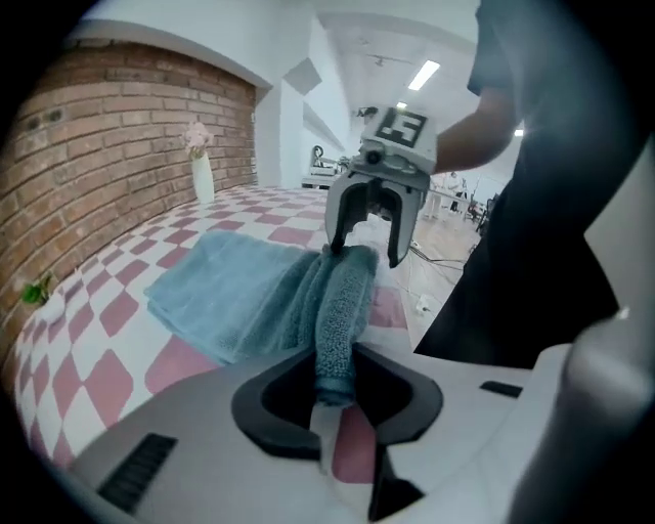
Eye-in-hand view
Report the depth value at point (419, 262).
1.763 m.

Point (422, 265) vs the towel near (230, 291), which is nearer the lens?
The towel near (230, 291).

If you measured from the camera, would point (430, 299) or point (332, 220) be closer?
Point (332, 220).

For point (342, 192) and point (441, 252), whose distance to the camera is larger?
Point (441, 252).

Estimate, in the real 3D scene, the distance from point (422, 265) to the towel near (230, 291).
1.976 m.

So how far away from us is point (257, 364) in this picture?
0.068 m.

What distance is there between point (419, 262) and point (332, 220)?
1.933 m.

